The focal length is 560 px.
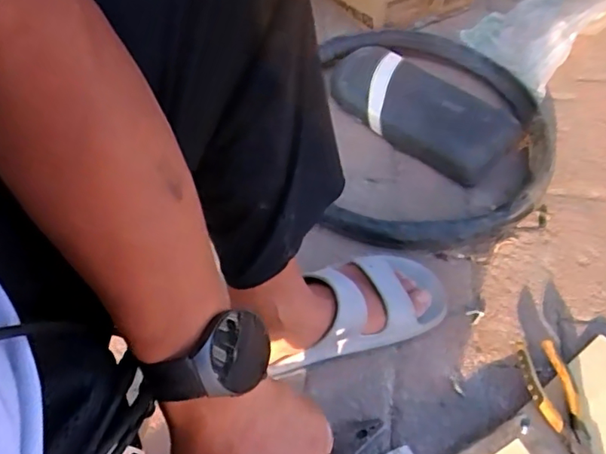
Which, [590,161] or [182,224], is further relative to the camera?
[590,161]

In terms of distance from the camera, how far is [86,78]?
0.240 metres

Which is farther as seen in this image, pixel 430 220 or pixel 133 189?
pixel 430 220

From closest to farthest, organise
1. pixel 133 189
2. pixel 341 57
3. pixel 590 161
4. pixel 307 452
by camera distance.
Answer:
pixel 133 189, pixel 307 452, pixel 590 161, pixel 341 57

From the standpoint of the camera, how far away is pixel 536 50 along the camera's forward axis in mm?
895

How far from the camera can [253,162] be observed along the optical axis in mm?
422

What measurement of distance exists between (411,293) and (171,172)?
0.430 metres

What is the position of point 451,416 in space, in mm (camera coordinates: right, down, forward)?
(167, 213, 622)

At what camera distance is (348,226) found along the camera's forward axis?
2.382 feet

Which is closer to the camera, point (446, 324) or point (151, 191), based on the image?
point (151, 191)

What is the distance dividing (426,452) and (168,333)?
1.342 ft

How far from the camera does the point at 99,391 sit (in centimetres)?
28.6

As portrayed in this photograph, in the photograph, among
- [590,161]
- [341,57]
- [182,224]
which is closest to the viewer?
[182,224]

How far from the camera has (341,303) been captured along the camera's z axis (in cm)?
60.6

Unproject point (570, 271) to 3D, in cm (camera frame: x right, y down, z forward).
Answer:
(34.8, 5.8, 72.0)

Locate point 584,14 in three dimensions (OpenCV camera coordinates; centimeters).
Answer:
(44.9, -33.9, 88.0)

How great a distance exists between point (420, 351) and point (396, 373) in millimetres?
41

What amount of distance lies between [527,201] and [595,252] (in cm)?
11.3

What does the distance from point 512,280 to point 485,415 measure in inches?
7.20

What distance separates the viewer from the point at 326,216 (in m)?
0.736

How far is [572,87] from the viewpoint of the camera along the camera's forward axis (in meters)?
0.906

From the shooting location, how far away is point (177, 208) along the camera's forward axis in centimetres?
29.2

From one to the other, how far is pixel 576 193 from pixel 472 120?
18.0 centimetres
